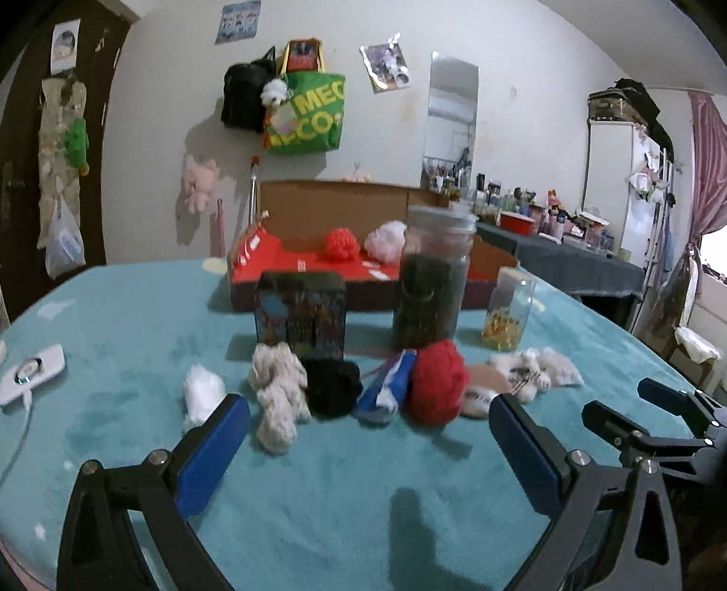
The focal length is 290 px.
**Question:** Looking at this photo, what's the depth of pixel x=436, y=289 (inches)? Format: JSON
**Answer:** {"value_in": 8.4}

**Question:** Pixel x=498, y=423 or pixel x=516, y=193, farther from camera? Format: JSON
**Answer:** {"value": "pixel x=516, y=193"}

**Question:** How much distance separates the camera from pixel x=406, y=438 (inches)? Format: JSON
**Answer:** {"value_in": 6.2}

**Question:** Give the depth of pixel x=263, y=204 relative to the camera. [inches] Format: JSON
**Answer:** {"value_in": 19.2}

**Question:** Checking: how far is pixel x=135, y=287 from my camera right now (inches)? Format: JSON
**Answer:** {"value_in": 13.4}

